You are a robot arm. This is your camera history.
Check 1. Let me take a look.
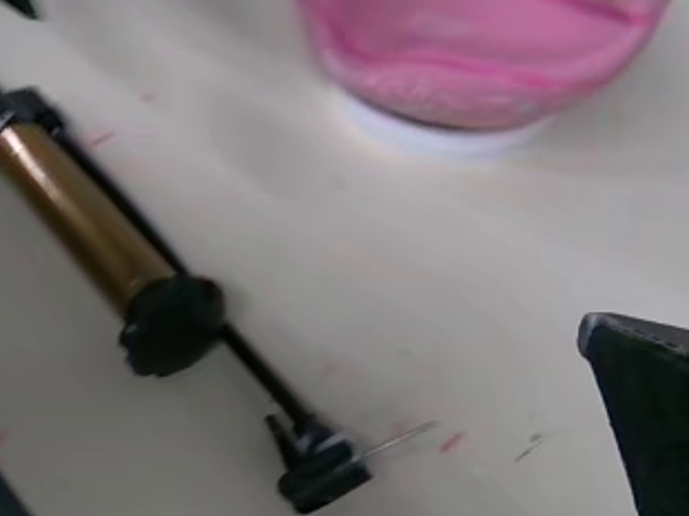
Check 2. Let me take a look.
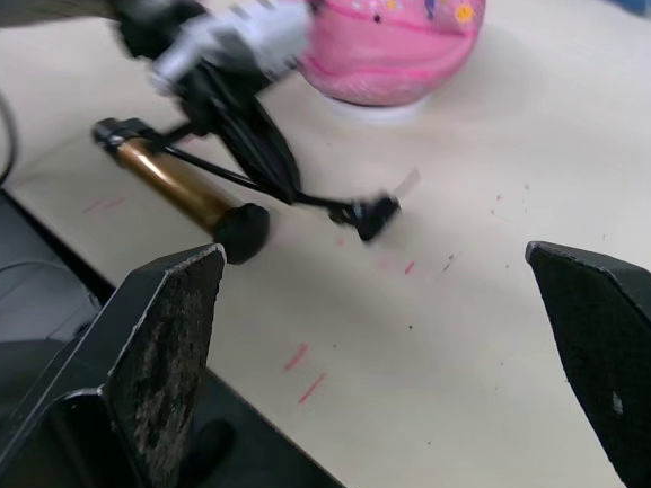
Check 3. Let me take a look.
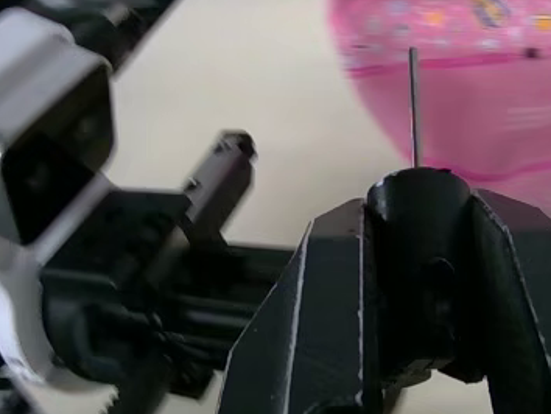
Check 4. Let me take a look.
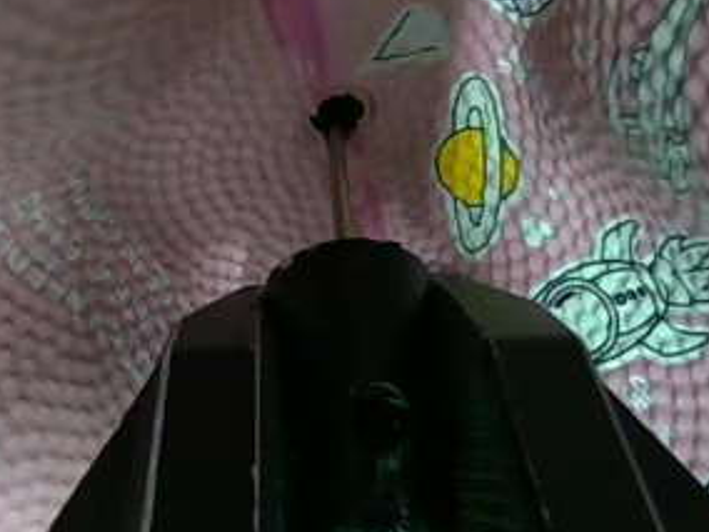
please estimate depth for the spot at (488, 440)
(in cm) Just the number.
7.7

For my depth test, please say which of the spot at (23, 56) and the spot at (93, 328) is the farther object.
spot at (93, 328)

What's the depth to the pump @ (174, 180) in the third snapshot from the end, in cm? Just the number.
33.0

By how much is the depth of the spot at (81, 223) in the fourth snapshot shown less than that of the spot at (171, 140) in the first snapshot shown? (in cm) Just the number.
32.6

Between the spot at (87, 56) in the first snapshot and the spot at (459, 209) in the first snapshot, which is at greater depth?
spot at (87, 56) in the first snapshot

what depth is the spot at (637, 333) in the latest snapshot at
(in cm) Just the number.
10.0

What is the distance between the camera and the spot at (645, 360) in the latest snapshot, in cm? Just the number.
10.0

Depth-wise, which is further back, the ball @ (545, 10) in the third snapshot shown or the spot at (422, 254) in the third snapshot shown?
ball @ (545, 10) in the third snapshot shown

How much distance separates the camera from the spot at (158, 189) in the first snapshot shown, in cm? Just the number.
40.6

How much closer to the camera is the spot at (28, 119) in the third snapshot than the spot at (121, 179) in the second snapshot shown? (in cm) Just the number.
21.6

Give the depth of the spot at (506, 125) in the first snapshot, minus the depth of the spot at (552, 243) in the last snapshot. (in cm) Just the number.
29.6

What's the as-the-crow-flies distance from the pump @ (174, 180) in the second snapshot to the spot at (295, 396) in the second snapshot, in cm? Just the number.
17.9

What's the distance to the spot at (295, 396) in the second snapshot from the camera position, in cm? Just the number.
26.4

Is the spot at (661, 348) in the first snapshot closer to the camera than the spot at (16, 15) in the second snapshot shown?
Yes

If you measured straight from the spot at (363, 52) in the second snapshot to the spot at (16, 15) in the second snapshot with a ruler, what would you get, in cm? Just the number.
24.3

